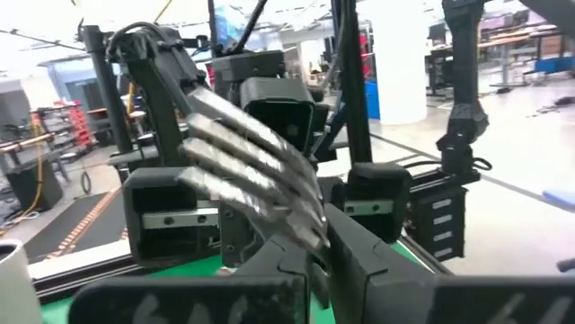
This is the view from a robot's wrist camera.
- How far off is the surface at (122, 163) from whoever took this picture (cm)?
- 91.3 centimetres
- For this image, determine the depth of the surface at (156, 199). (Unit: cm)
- 18.7 centimetres
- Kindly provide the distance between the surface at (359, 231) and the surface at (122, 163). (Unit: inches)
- 39.3 inches
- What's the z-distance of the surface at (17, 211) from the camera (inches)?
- 119.6 inches
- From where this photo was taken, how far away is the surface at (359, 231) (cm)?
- 8.0 centimetres
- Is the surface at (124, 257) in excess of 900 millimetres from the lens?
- no
